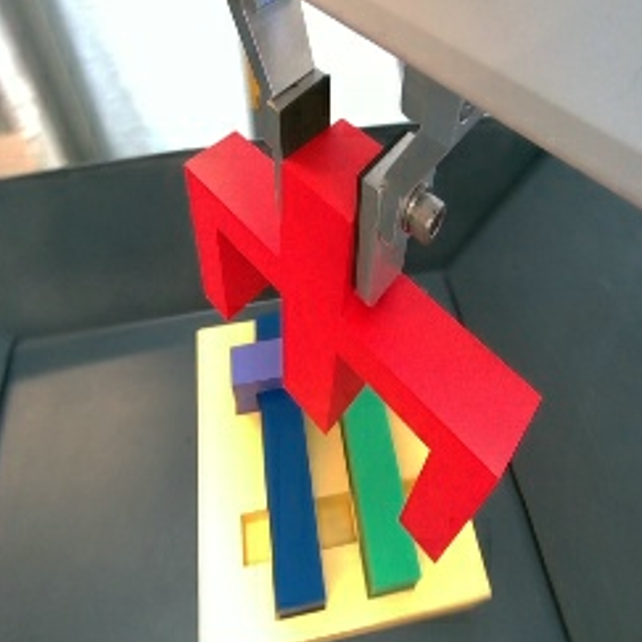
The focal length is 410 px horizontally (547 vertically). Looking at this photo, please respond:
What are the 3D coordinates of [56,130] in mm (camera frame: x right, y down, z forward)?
(-281, -152, 432)

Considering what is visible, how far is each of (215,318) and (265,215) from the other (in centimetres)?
34.6

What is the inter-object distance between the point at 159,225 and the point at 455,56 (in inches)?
16.08

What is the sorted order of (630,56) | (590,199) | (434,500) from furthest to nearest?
(590,199)
(434,500)
(630,56)

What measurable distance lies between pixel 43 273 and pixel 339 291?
42.2 centimetres

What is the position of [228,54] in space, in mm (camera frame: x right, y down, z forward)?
(-103, -223, 458)

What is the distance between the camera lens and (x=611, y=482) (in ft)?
1.164

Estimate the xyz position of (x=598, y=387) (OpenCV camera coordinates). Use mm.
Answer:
(254, 45, 377)

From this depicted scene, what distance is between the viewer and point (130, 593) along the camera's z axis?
0.367 m

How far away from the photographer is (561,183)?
442mm

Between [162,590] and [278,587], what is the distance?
0.138 metres

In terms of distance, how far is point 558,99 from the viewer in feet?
0.208

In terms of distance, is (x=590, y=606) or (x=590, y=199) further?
(x=590, y=199)

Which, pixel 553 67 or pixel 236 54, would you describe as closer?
pixel 553 67

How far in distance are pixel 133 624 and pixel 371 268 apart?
1.184ft

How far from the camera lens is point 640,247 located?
0.375 m

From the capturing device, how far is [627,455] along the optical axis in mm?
350

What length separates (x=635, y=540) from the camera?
0.335 metres

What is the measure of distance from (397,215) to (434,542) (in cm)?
11.3

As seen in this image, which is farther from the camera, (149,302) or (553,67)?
(149,302)

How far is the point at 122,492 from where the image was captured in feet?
1.334

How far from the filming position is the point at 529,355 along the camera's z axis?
42.9cm

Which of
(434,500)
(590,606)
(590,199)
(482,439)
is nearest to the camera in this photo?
(482,439)
